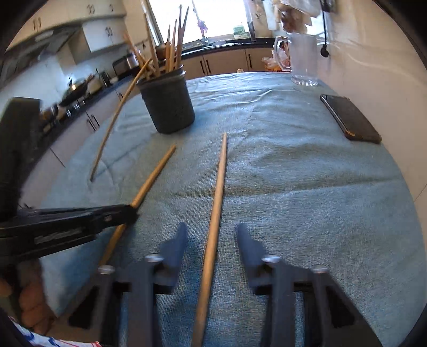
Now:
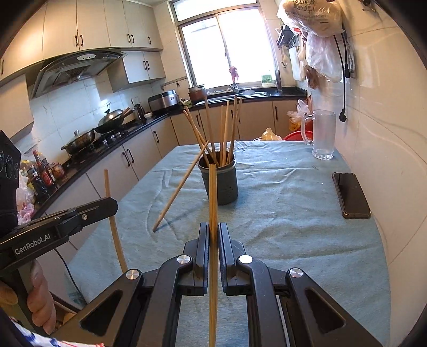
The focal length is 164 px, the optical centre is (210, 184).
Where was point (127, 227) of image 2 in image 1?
[70, 184]
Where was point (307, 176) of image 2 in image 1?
[288, 96]
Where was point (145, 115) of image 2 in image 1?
[110, 81]
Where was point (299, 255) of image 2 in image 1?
[293, 186]
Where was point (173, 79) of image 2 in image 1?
[139, 42]
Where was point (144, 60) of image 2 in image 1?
[107, 27]
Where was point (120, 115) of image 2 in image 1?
[83, 84]
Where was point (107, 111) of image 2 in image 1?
[69, 83]
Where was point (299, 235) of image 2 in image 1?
[288, 157]
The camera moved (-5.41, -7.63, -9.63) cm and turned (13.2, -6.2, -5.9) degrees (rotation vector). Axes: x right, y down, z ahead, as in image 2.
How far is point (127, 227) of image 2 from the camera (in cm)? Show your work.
Match in image 1: (70, 184)
Lens distortion: too large to triangulate
Estimated depth ≈ 37.1 cm
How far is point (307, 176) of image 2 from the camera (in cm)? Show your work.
Match in image 1: (288, 96)
Lens distortion: too large to triangulate
Estimated depth ≈ 38.5 cm
